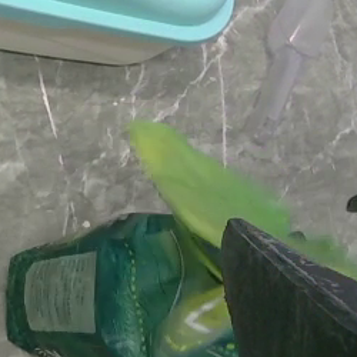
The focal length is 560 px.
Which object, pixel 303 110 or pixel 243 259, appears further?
pixel 303 110

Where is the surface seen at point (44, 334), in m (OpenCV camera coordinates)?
(-0.083, 0.097, 0.341)

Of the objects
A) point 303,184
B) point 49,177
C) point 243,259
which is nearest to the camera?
point 243,259

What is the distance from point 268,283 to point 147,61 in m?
0.455

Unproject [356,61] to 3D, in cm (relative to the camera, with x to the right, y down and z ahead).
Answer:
(22.7, -15.2, 76.8)

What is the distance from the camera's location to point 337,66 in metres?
0.738

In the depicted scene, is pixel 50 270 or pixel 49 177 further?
pixel 49 177

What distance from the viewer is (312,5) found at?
0.751 meters

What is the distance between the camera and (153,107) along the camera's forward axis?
20.85 inches

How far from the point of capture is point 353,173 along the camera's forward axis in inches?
26.70

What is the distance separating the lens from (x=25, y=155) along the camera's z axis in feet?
1.418

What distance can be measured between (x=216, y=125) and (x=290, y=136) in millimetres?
103

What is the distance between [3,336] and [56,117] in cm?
18.3

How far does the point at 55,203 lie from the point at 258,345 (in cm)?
33.2

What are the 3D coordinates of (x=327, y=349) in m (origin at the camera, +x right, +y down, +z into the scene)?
(0.022, 0.026, 0.090)

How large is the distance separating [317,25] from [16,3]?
1.580 feet

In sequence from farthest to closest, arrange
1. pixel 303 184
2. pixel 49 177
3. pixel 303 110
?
1. pixel 303 110
2. pixel 303 184
3. pixel 49 177

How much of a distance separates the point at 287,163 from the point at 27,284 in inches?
13.51

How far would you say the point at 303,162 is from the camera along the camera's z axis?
0.632 meters

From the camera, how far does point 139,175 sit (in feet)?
1.624

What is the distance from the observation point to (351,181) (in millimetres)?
671

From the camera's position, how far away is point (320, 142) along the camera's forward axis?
66.3 cm
